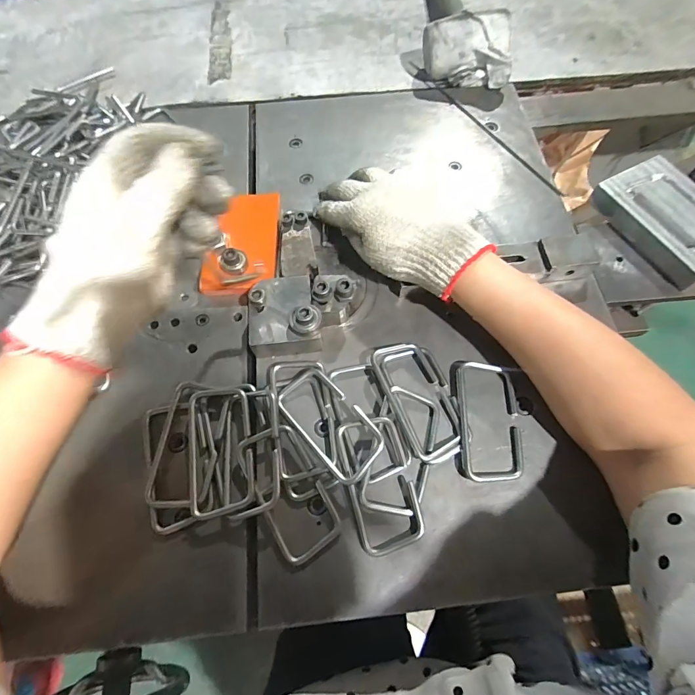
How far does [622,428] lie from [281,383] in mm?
275

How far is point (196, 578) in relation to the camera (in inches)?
11.96

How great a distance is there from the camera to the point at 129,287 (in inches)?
9.57

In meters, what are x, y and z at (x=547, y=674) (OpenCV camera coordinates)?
(0.252, 0.413, 0.480)

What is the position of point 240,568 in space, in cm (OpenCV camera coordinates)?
(-8.3, 17.3, 30.5)

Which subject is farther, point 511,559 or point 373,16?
point 373,16

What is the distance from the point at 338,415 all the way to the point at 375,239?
0.536ft

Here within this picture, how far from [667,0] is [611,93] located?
0.315 metres

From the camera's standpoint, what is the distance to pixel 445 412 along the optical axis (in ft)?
1.141

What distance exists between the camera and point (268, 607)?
293 millimetres

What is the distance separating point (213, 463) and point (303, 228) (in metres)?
0.249

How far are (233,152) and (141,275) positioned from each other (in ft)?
1.071

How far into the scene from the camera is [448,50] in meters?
0.513

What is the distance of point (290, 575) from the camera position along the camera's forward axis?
0.992 feet

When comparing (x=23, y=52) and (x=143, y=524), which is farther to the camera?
(x=23, y=52)

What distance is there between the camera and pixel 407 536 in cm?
31.2

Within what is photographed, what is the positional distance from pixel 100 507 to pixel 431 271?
33.6 centimetres

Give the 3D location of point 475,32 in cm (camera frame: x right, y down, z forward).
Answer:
(16.3, -40.1, 50.2)

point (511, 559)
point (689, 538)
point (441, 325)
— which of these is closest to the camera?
point (689, 538)

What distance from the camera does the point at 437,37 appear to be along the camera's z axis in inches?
20.19

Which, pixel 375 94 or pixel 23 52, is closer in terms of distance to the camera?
pixel 375 94

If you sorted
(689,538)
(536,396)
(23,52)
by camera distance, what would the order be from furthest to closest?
(23,52), (536,396), (689,538)

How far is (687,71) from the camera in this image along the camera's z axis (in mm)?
580
